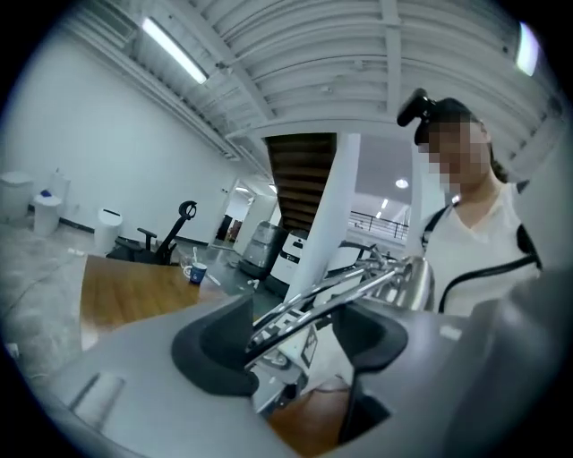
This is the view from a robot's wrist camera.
From the lens, the small mug at (196,271) is about 0.54 m away.
The surface at (227,121) lies at roughly 2.00 m from the camera.
The small mug at (196,271) lies at a distance from the surface at (267,126) of about 2.00 m.
Of the surface at (194,270) and the surface at (267,126), the lower depth value goes to the surface at (194,270).
Measured from the camera, the surface at (282,222) sits behind the surface at (304,183) by 0.91 m.
The surface at (216,199) sits 2.85 m from the camera.
